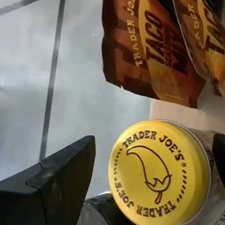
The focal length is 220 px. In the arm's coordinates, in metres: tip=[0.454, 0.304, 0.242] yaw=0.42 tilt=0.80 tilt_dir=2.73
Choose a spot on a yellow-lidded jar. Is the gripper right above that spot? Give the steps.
Yellow-lidded jar: at (158, 171)
Spot straight below the gripper: (155, 143)
Gap right in the picture ≈ 0.009 m
Gap up in the picture ≈ -0.013 m
Picture right, in the arm's axes = (cos(yaw), sin(yaw)) = (cos(0.42), sin(0.42)) = (0.913, 0.408)
Picture up, in the arm's axes = (-sin(yaw), cos(yaw)) = (-0.408, 0.913)
Move = gap right * picture right + gap up * picture up = 0.009 * (0.913, 0.408) + (-0.013) * (-0.408, 0.913) = (0.014, -0.008) m
New position = tip + move = (0.454, 0.304) + (0.014, -0.008) = (0.468, 0.296) m
Distance to move = sqrt(0.014^2 + (-0.008)^2) = 0.016 m
Lined up (within 0.02 m)? 0.016 < 0.02, so yes
